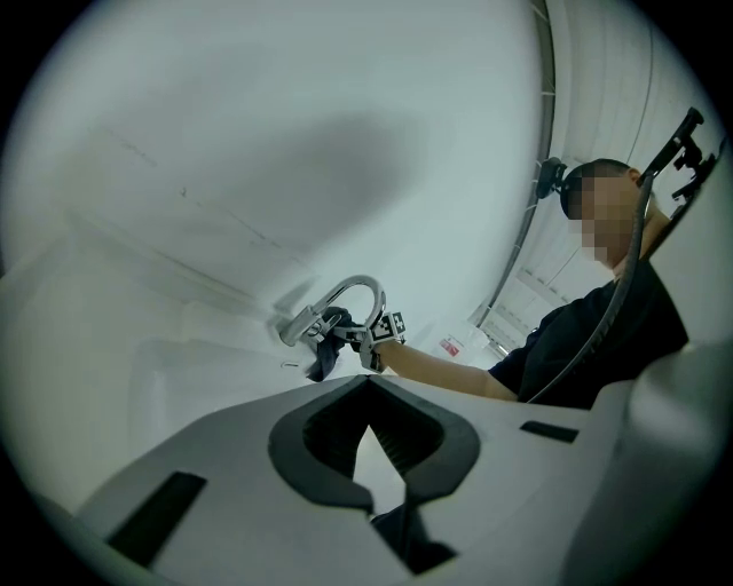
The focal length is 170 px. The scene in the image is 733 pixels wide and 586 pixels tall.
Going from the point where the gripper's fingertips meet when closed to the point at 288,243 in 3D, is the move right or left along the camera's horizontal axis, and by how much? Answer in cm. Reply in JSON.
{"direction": "left", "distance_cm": 17.5}

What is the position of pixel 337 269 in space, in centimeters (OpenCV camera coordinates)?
(-8.0, -5.9, 46.4)

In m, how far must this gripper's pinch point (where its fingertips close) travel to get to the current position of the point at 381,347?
0.32

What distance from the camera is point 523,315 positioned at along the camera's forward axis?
3.05 meters

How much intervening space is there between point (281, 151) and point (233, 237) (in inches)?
6.95

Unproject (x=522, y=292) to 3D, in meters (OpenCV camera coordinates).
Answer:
(2.938, 0.024, 2.602)

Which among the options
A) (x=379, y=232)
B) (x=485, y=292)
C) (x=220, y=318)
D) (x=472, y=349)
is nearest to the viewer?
(x=220, y=318)

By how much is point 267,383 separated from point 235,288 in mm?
216

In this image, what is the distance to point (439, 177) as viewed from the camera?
466mm

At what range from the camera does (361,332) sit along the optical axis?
1.446 ft

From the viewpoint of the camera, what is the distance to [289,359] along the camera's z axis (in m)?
0.39

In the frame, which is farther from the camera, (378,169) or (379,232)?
(379,232)

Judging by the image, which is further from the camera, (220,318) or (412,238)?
(412,238)

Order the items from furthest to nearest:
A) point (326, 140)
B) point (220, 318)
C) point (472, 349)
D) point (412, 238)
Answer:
point (472, 349)
point (412, 238)
point (220, 318)
point (326, 140)

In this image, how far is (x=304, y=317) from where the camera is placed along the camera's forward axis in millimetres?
397

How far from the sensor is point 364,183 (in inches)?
14.06

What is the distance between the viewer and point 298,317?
40.3cm

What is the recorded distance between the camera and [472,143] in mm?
443

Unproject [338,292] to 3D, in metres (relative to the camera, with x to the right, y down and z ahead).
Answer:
(-0.066, 0.003, 0.399)

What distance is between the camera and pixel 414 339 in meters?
1.33

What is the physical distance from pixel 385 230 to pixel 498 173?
776 millimetres

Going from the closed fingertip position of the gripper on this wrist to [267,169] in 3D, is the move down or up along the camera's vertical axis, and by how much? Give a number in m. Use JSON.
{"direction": "up", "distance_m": 0.262}

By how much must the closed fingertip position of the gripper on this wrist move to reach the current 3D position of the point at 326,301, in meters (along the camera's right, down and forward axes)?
(-0.102, -0.029, 0.292)

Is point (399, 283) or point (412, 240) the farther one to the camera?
point (399, 283)

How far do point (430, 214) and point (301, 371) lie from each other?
0.62m

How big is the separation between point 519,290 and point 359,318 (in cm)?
355.1

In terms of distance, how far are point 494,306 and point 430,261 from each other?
4.11m
